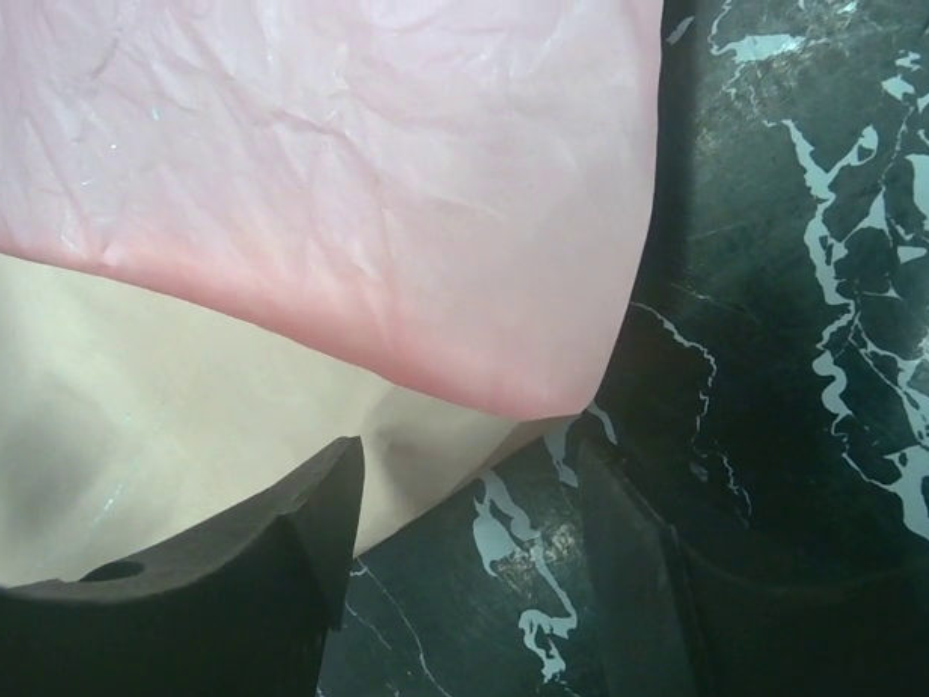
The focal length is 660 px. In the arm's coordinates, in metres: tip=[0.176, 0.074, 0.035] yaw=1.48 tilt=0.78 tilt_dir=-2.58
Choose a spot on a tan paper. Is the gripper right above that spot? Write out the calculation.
Tan paper: at (103, 408)
Spot straight below the gripper: (477, 448)
Gap right in the picture ~ -0.158 m
Gap up in the picture ~ -0.019 m (as if seen from straight overhead; perspective puts the point's pixel above the landing spot)
Picture right, in the arm's axes = (cos(yaw), sin(yaw)) = (cos(1.48), sin(1.48)) = (0.091, 0.996)
Picture up, in the arm's axes = (-sin(yaw), cos(yaw)) = (-0.996, 0.091)
Move = gap right * picture right + gap up * picture up = -0.158 * (0.091, 0.996) + (-0.019) * (-0.996, 0.091) = (0.005, -0.159) m
New position = tip + move = (0.176, 0.074) + (0.005, -0.159) = (0.181, -0.085) m
Length of the move = sqrt(0.005**2 + (-0.159)**2) = 0.159 m
Lined up (within 0.02 m)? 0.159 >= 0.02, so no
